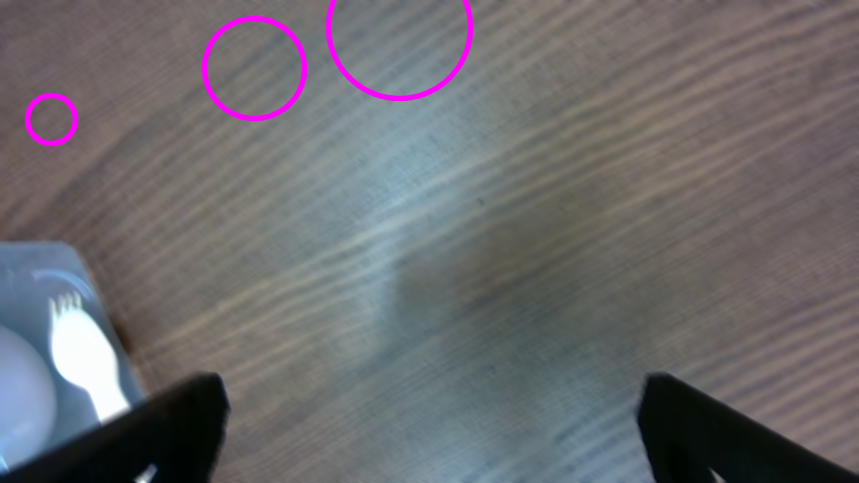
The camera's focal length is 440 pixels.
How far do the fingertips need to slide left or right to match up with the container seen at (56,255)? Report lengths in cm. 23.2 cm to the left
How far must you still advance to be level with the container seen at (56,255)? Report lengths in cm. 16.7 cm
